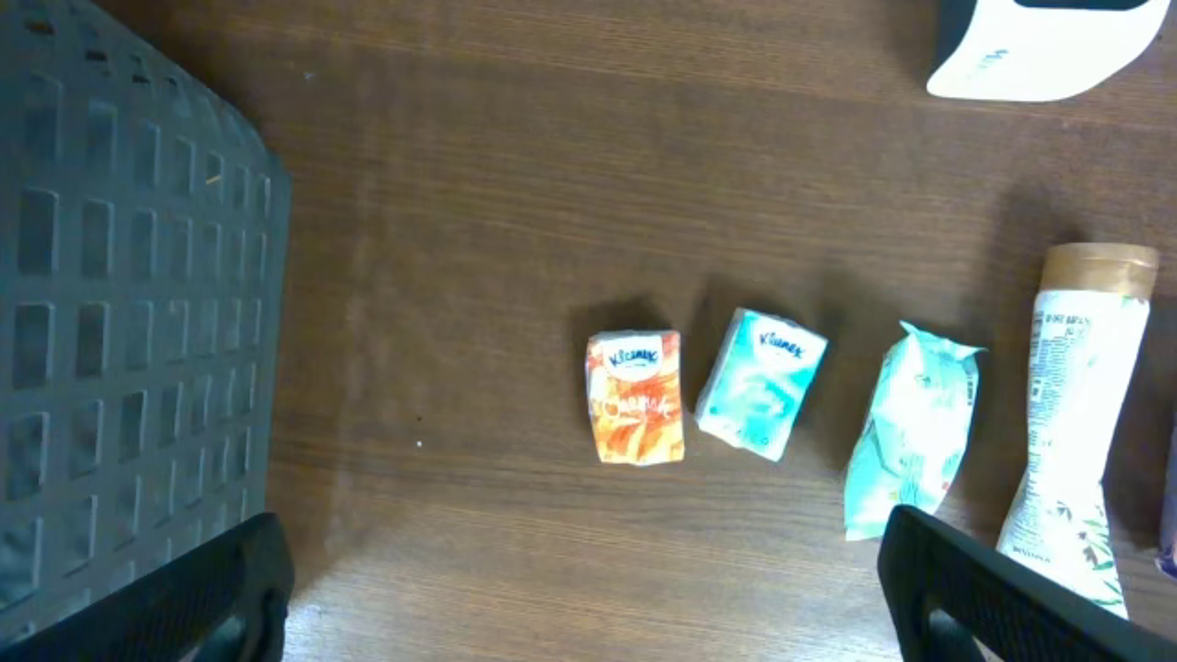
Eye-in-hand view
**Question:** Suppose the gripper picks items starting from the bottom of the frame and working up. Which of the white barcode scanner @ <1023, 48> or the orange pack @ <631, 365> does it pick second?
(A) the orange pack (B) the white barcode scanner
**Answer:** (B)

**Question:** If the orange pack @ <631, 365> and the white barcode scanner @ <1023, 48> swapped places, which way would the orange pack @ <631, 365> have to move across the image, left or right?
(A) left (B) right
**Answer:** (B)

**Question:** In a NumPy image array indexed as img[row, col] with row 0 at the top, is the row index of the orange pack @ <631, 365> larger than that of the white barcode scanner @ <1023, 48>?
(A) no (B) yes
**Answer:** (B)

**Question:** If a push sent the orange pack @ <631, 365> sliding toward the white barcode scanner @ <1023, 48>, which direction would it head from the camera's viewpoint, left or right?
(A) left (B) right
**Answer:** (B)

